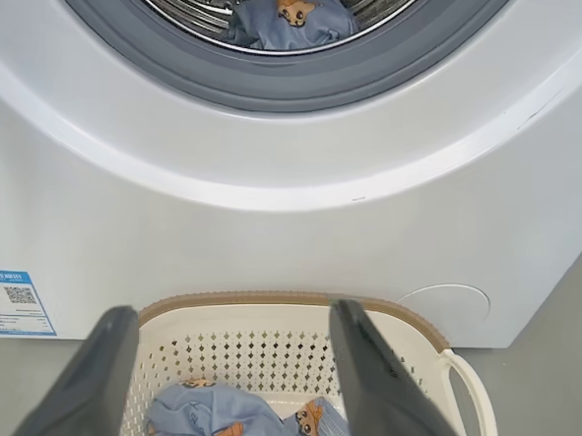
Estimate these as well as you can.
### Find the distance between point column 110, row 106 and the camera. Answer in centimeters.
It's roughly 33.3 cm from the lens.

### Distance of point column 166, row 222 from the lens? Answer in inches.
Maybe 15.4 in.

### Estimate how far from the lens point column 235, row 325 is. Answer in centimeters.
Close to 44.1 cm.

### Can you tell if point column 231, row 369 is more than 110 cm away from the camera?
No.

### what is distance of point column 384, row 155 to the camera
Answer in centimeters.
Roughly 38.0 cm.

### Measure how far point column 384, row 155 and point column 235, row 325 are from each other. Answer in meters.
Roughly 0.200 m.

